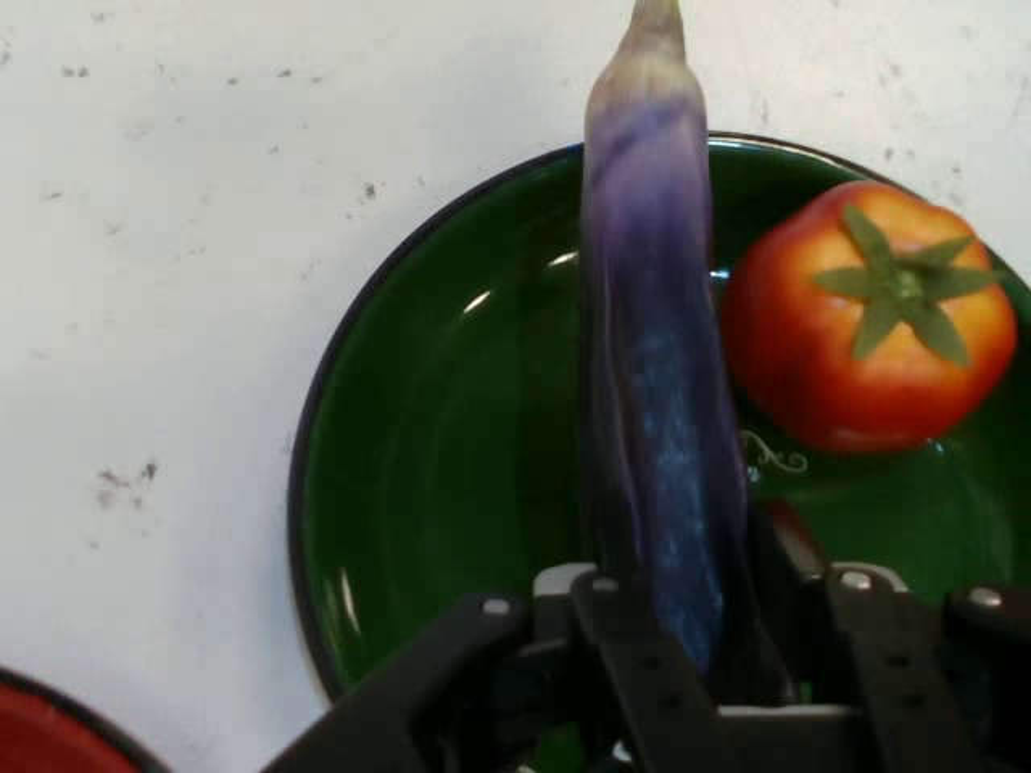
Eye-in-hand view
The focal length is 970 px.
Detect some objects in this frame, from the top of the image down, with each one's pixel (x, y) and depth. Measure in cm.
red tomato: [862, 321]; 24.6 cm
green plate: [434, 464]; 29.0 cm

